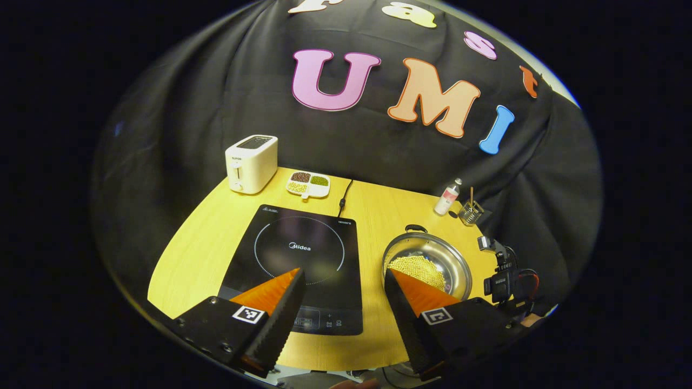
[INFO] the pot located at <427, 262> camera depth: 40.4 centimetres
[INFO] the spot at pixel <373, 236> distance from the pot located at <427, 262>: 17.8 centimetres
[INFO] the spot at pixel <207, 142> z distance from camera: 51.8 centimetres
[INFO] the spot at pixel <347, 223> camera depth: 43.0 centimetres
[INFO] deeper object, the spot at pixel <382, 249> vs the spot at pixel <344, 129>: the spot at pixel <344, 129>
